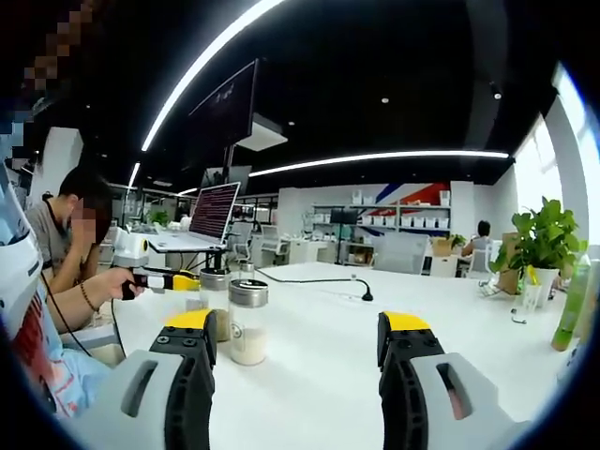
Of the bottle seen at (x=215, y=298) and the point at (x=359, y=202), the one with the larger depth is the point at (x=359, y=202).
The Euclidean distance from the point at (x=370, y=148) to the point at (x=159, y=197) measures 5.24 m.
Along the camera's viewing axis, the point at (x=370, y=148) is 3.78 m out.
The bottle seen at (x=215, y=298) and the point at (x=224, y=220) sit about 0.47 m from each other.
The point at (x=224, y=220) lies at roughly 0.69 m from the camera.
